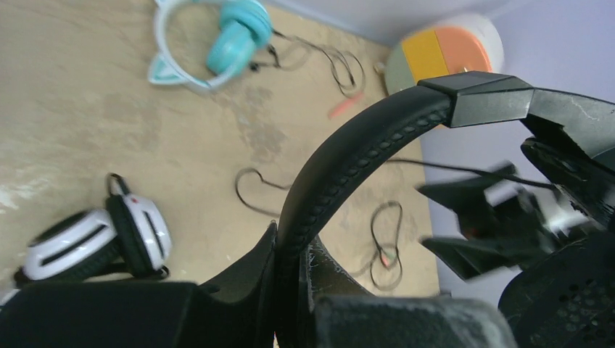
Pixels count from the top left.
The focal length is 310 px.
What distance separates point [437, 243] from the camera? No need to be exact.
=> The depth is 14 inches.
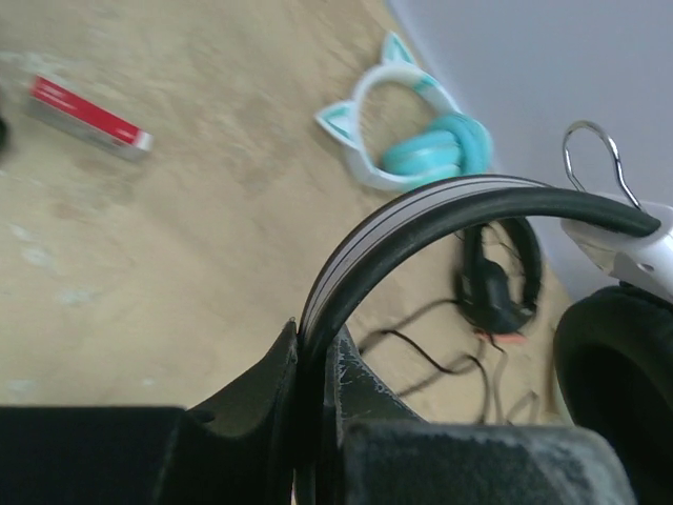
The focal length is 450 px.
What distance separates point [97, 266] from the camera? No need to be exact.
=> The depth is 13 inches.
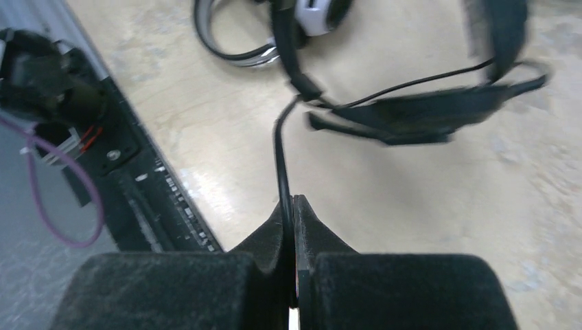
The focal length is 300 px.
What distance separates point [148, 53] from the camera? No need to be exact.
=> The depth is 17 inches.
